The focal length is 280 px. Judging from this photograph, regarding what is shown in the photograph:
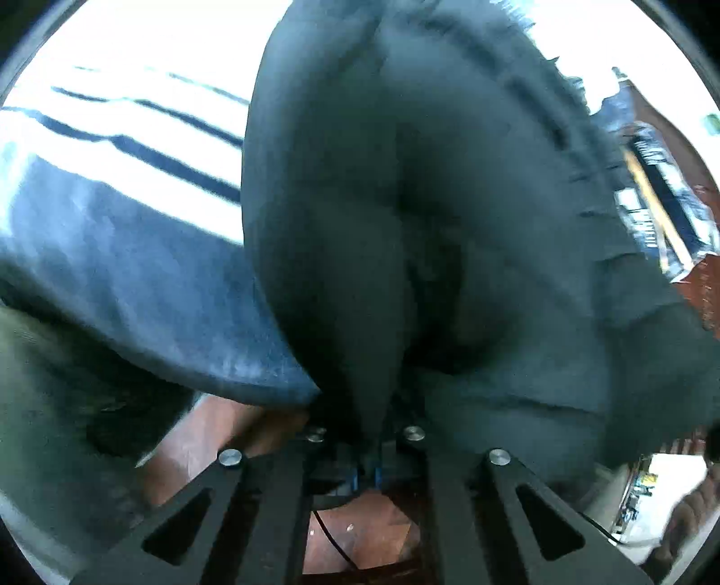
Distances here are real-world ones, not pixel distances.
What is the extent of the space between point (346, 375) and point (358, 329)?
0.61 inches

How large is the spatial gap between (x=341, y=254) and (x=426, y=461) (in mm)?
65

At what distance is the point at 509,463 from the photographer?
0.058 m

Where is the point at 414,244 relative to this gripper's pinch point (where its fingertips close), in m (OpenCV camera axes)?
(0.021, -0.059, -0.030)

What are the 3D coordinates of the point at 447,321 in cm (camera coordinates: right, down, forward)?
(3.5, 0.4, 10.7)

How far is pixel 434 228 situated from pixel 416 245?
1.0 cm

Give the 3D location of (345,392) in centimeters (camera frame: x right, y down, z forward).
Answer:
(-0.4, 2.7, 8.8)

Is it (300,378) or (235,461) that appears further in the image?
(300,378)

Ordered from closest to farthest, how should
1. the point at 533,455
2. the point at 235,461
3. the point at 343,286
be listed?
the point at 235,461, the point at 343,286, the point at 533,455

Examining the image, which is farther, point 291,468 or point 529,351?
point 529,351

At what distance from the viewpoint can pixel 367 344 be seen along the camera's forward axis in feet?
0.289

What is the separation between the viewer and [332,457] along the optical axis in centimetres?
7.5

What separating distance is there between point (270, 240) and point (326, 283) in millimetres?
23

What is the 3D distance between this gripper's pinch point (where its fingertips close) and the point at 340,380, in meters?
0.045

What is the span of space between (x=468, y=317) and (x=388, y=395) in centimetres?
4.6

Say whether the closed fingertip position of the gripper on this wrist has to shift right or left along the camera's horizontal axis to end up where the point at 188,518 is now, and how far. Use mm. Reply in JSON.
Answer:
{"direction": "left", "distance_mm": 40}

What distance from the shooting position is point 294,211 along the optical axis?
8.1 cm

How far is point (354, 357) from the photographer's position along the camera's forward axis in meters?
0.087

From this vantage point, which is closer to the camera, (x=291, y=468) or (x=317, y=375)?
(x=291, y=468)

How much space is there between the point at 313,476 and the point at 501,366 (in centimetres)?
9.3

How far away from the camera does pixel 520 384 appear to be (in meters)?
0.112

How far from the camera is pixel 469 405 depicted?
110 mm

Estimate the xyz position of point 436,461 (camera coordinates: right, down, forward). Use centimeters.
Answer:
(2.0, 4.0, 6.3)

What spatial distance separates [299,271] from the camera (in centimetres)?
8.4

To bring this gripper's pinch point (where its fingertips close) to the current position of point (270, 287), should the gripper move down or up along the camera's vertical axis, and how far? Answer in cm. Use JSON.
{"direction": "up", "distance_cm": 4.2}

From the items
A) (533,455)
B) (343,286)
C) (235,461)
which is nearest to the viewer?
(235,461)

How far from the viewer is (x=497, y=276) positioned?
106mm
